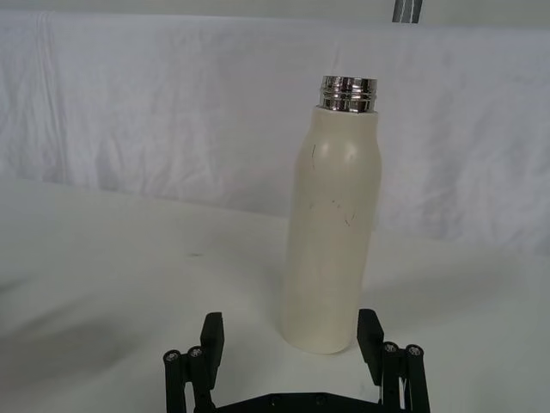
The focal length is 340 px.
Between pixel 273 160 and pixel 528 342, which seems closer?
pixel 528 342

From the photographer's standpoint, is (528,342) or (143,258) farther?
(143,258)

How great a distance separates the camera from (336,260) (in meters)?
0.267

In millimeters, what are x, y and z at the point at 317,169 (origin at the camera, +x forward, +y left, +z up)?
(248, -30, 31)

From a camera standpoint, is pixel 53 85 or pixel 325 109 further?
pixel 53 85

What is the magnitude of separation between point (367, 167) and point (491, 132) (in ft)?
1.300

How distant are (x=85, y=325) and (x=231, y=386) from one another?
16.3cm

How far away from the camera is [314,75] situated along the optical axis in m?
0.546

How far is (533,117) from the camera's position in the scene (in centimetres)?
50.1

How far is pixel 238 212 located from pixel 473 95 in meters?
0.423

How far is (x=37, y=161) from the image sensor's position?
0.747 meters

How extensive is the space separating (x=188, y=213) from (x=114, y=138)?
0.251 metres

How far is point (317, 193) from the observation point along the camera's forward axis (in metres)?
0.252

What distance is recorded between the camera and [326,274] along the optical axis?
0.274 metres

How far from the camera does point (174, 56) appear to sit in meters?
0.596

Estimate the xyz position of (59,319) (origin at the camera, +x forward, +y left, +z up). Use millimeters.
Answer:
(333, 215, -107)

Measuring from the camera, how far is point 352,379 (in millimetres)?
284

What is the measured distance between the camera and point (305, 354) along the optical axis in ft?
1.006

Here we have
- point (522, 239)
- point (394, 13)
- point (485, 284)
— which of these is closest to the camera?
point (485, 284)

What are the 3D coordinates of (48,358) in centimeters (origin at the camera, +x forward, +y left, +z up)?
(28.7, 19.6, -12.5)

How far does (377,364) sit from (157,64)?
2.057 ft

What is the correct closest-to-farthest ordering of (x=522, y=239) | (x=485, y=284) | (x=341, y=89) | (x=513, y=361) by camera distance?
1. (x=341, y=89)
2. (x=513, y=361)
3. (x=485, y=284)
4. (x=522, y=239)

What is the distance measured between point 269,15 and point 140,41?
0.262 m
